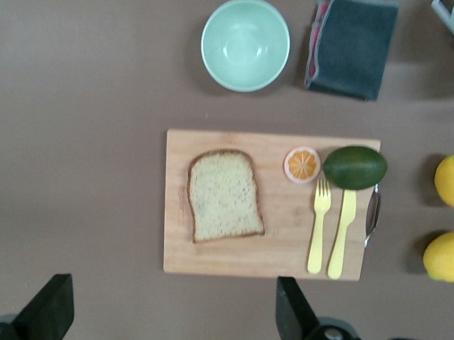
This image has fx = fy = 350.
**Is the bread slice small enough across to fit a 0.065 metres opening?
(1) No
(2) Yes**
1

